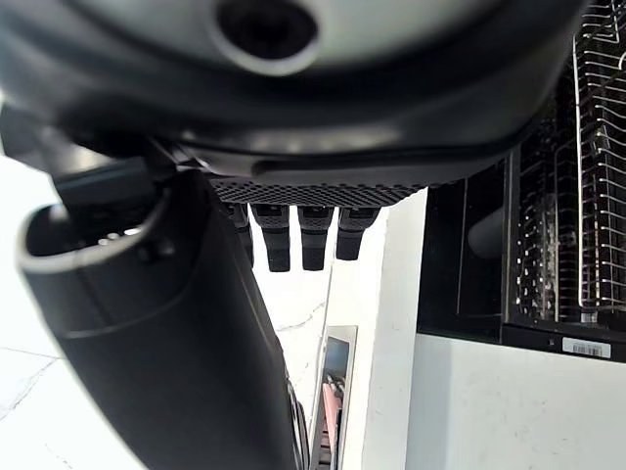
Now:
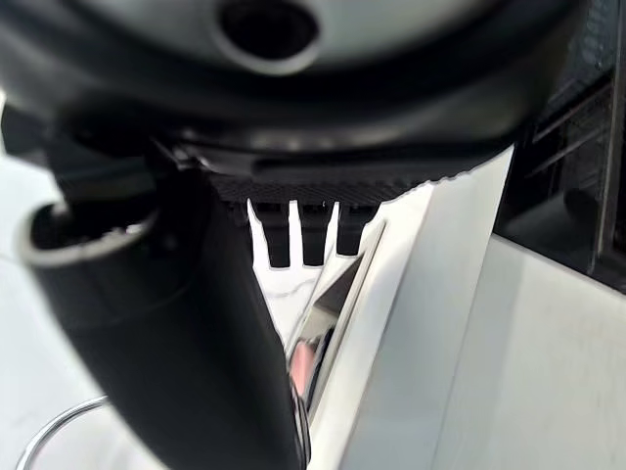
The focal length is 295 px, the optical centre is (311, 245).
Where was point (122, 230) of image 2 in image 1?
on the gripper
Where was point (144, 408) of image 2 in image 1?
on the gripper
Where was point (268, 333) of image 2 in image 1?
on the gripper
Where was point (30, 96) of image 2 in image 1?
on the gripper
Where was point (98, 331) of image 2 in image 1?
on the gripper
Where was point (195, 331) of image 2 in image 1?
on the gripper
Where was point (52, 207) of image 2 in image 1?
on the gripper
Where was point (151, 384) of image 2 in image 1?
on the gripper
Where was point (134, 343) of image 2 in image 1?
on the gripper
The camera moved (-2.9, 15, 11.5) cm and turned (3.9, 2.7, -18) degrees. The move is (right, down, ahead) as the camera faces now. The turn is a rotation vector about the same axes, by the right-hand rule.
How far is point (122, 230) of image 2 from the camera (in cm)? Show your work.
In image 1: it moves with the camera, so can't triangulate
Estimated depth ≈ 4.8 cm
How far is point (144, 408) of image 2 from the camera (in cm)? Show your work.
In image 1: it moves with the camera, so can't triangulate
Estimated depth ≈ 5.7 cm
